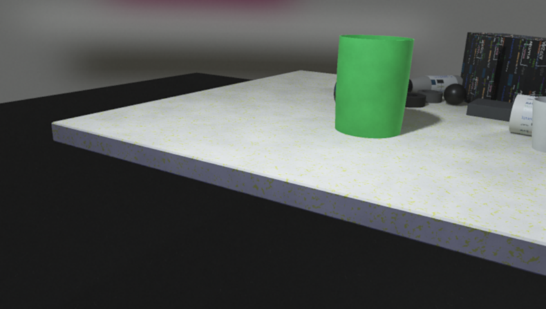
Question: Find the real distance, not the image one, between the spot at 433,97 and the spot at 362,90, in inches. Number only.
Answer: 13.6

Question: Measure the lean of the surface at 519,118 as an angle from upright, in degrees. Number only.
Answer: 1

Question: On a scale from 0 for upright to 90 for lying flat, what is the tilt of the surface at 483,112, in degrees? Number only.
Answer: 0

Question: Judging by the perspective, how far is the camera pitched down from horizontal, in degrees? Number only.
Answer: 18

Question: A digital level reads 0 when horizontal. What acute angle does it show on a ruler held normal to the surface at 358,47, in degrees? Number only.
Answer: 0

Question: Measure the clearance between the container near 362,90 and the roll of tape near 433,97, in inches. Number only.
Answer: 9.2

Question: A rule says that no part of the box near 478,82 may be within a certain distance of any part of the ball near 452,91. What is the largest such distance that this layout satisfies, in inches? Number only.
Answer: 0.7

